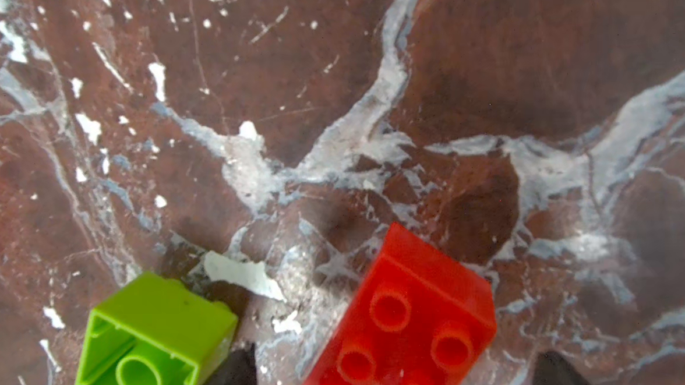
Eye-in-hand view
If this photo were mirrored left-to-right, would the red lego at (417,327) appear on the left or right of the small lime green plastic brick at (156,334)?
left
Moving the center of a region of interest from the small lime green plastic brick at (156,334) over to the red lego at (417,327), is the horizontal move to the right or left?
right
